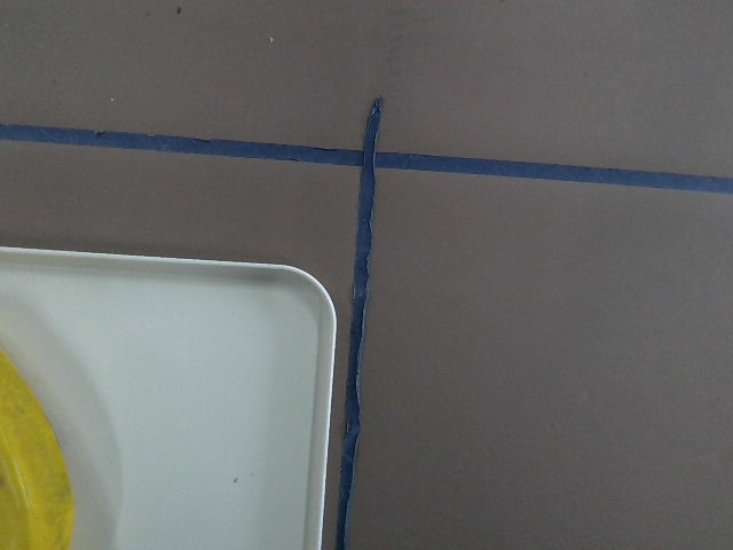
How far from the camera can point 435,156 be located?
0.333 m

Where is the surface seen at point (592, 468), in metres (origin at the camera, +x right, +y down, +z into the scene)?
(0.137, 0.115, 0.322)

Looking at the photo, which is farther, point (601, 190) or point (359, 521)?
point (601, 190)

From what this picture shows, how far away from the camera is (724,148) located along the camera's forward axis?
341mm

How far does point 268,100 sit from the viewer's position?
1.087ft

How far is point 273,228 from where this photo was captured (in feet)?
1.067

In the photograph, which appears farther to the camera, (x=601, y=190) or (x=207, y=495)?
(x=601, y=190)

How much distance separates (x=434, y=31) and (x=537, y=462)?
275mm

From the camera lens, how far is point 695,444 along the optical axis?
32.6 cm

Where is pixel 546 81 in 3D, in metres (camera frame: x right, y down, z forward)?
(0.115, -0.125, 0.339)

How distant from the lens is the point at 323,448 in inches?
12.19

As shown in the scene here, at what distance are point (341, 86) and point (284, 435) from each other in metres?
0.216

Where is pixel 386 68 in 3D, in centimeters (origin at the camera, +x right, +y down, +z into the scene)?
(1.2, -13.2, 33.6)

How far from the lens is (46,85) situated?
327mm

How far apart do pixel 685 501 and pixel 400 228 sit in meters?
0.241

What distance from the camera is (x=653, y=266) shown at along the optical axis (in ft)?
1.093

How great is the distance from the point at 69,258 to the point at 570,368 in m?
0.307

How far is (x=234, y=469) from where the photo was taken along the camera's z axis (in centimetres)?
31.1

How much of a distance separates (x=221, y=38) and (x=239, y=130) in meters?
0.060

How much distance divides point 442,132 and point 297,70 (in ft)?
0.325
